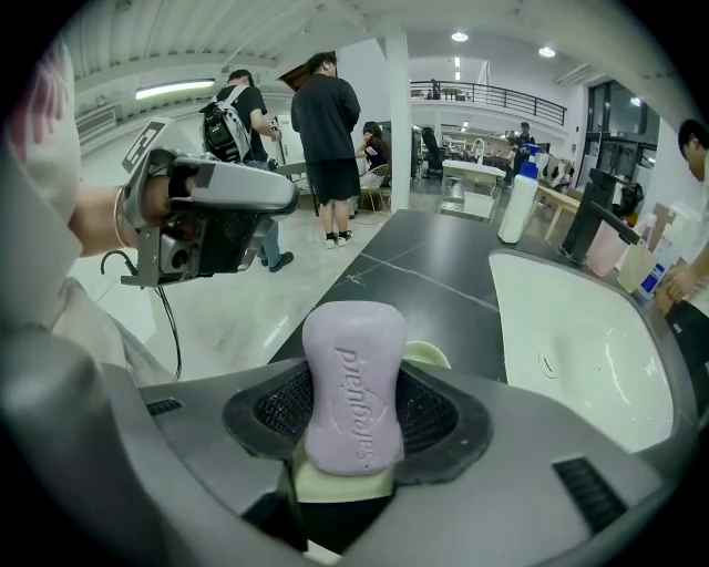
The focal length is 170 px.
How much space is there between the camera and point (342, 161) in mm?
1188

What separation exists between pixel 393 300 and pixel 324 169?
142.9 centimetres

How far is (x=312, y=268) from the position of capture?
4.957 ft

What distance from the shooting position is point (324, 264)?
154.8cm

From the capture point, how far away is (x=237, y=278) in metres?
1.481

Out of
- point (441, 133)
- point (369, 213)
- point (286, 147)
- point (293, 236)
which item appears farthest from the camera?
point (441, 133)

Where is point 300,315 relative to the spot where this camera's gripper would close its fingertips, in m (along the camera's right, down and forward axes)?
(-0.382, 0.204, 1.019)

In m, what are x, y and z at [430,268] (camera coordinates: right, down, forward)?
(0.094, -0.013, 0.204)

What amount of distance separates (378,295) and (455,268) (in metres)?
0.113

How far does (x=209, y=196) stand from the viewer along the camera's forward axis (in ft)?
0.294

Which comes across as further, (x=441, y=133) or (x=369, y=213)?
(x=441, y=133)

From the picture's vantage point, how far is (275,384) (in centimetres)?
6.2

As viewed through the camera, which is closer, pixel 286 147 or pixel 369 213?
pixel 369 213

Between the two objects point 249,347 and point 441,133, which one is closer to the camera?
point 249,347

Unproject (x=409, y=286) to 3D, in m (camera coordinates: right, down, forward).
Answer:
(0.059, 0.009, 0.183)

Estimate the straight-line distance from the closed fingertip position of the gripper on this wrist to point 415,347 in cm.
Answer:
5.0

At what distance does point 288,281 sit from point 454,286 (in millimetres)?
1400

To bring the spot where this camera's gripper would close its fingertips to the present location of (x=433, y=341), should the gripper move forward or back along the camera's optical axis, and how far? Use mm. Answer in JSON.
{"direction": "forward", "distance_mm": 24}

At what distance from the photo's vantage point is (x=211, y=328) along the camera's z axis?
3.423ft

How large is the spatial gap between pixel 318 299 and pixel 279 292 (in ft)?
1.168

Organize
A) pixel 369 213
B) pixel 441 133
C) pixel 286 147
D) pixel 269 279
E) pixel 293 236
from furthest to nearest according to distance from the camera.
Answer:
pixel 441 133
pixel 286 147
pixel 369 213
pixel 293 236
pixel 269 279

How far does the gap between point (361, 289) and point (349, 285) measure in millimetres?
16

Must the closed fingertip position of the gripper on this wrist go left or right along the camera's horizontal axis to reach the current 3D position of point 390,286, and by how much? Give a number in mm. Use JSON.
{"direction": "right", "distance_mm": 45}

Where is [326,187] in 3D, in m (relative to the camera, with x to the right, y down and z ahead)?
(-0.262, -0.789, 1.343)

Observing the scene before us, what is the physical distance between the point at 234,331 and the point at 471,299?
4.521ft

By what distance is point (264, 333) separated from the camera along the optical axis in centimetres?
101.8

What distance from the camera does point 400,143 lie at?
68.94 inches
